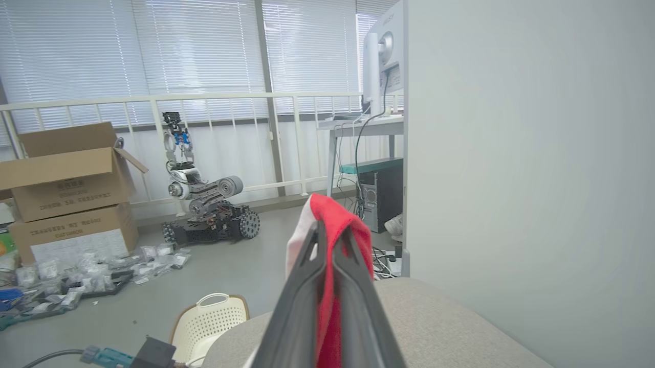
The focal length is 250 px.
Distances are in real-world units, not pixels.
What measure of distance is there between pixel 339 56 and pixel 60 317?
251.4 centimetres

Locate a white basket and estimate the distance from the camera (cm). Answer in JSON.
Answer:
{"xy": [209, 317], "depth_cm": 86.9}

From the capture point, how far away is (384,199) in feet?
5.382

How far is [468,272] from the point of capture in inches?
29.87

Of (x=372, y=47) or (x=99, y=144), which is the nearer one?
(x=372, y=47)

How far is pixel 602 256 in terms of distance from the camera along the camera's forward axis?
458mm

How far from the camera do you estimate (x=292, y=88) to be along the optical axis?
2167 mm

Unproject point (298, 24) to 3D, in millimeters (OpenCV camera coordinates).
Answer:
(-236, -1481, 2048)

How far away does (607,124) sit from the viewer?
0.421 meters

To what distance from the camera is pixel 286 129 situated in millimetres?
2268

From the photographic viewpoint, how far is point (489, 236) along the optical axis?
67.4cm

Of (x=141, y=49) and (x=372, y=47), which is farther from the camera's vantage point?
(x=141, y=49)

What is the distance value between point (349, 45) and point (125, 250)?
2339 millimetres

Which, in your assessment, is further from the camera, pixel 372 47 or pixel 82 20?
pixel 82 20

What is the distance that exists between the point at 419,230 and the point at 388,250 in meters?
0.637

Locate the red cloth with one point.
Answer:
[330, 225]

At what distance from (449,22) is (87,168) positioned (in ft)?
6.322

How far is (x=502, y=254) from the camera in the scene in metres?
0.649

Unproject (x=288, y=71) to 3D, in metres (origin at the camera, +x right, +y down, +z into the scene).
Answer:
(-0.325, -1.119, 2.118)
